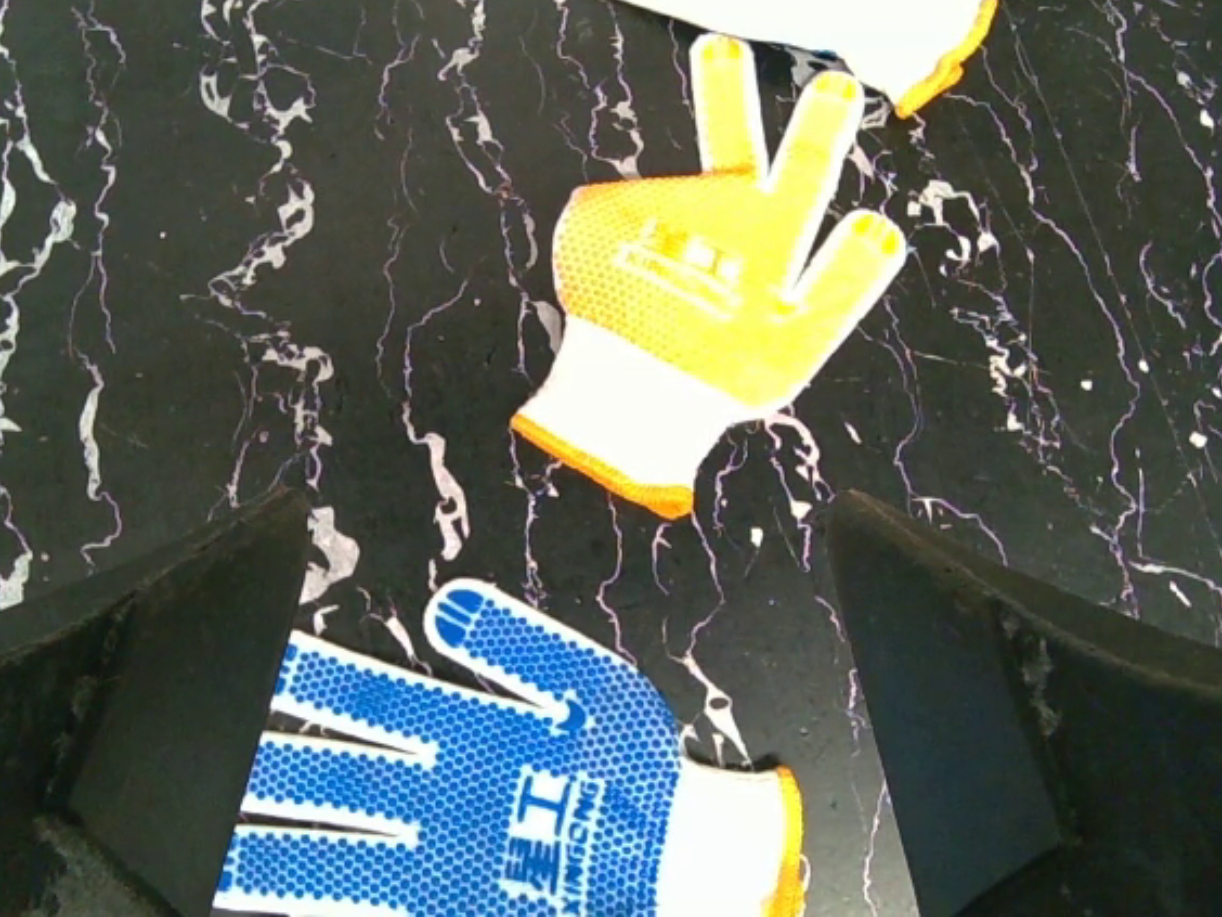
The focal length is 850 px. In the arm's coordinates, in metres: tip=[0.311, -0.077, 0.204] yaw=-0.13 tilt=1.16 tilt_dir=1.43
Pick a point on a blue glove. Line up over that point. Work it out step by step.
Blue glove: at (555, 798)
Going straight down, the gripper lands at: (562, 592)
Error right in the image ~ -0.002 m
Error up in the image ~ -0.075 m
Image right, in the arm's axes = (cos(yaw), sin(yaw)) = (cos(-0.13), sin(-0.13)) = (0.992, -0.130)
Image up, in the arm's axes = (-sin(yaw), cos(yaw)) = (0.130, 0.992)
Move = error right * image right + error up * image up = -0.002 * (0.992, -0.130) + (-0.075) * (0.130, 0.992) = (-0.012, -0.074) m
Target = tip + move = (0.311, -0.077) + (-0.012, -0.074) = (0.299, -0.151) m
Distance to move = sqrt((-0.012)**2 + (-0.074)**2) = 0.075 m
Already lined up (within 0.02 m)? 0.075 >= 0.02, so no
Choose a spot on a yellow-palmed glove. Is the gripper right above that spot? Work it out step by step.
Yellow-palmed glove: at (700, 326)
Going straight down, the gripper lands at: (562, 592)
Error right in the image ~ 0.053 m
Error up in the image ~ 0.102 m
Image right, in the arm's axes = (cos(yaw), sin(yaw)) = (cos(-0.13), sin(-0.13)) = (0.992, -0.130)
Image up, in the arm's axes = (-sin(yaw), cos(yaw)) = (0.130, 0.992)
Move = error right * image right + error up * image up = 0.053 * (0.992, -0.130) + 0.102 * (0.130, 0.992) = (0.066, 0.094) m
Target = tip + move = (0.311, -0.077) + (0.066, 0.094) = (0.377, 0.017) m
Distance to move = sqrt(0.066**2 + 0.094**2) = 0.115 m
Lined up (within 0.02 m)? 0.115 >= 0.02, so no
